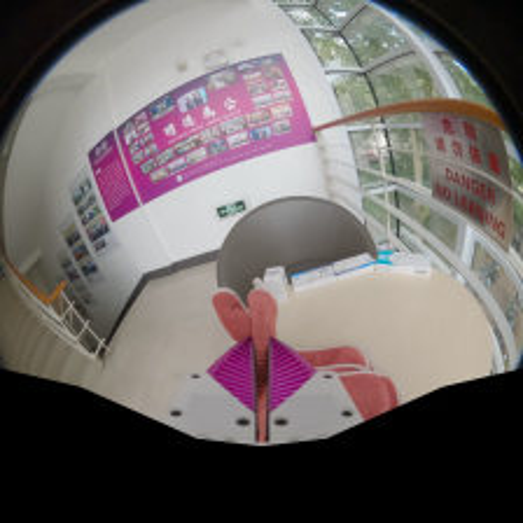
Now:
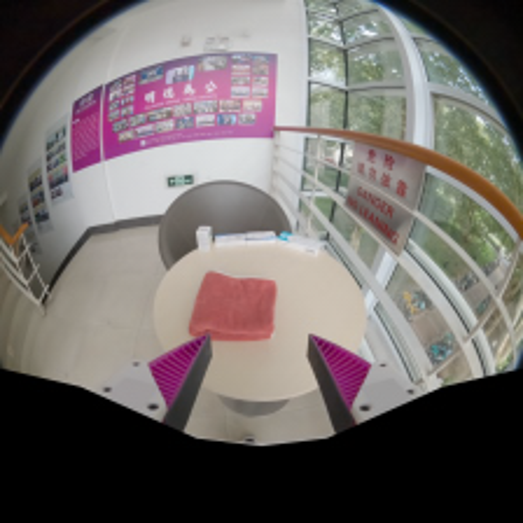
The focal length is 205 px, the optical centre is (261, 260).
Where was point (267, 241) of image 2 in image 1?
[363, 270]
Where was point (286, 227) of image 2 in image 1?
[367, 239]
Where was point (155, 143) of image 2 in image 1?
[193, 176]
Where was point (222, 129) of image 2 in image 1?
[260, 144]
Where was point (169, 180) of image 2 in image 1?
[219, 211]
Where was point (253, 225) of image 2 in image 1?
[327, 243]
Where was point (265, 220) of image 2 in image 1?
[340, 235]
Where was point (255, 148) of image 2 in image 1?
[301, 156]
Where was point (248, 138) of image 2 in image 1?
[290, 148]
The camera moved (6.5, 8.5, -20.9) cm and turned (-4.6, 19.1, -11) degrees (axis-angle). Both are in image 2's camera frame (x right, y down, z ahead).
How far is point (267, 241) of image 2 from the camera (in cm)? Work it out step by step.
Same point in image 1: (363, 270)
Lens distortion: too large to triangulate
Depth ≈ 74.2 cm
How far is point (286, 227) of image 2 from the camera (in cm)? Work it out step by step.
Same point in image 1: (367, 239)
Lens distortion: too large to triangulate
Depth ≈ 123.8 cm
